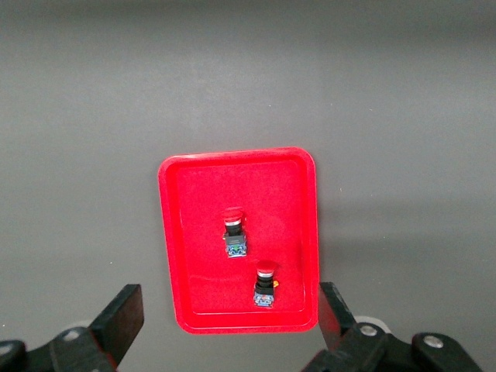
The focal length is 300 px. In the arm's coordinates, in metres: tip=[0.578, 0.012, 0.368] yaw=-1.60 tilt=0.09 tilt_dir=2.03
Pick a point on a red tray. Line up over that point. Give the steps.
Red tray: at (269, 182)
Spot straight below the gripper: (260, 197)
Gap right in the image ~ 0.015 m
Gap up in the image ~ 0.025 m
Image right, in the arm's axes = (cos(yaw), sin(yaw)) = (cos(-1.60), sin(-1.60)) = (-0.029, -1.000)
Image up, in the arm's axes = (-sin(yaw), cos(yaw)) = (1.000, -0.029)
Move = gap right * image right + gap up * image up = 0.015 * (-0.029, -1.000) + 0.025 * (1.000, -0.029) = (0.025, -0.016) m
Goal = tip + move = (0.578, 0.012) + (0.025, -0.016) = (0.603, -0.004) m
Length of the move = sqrt(0.025**2 + (-0.016)**2) = 0.030 m
Lined up before moving (within 0.02 m)? 0.030 >= 0.02, so no
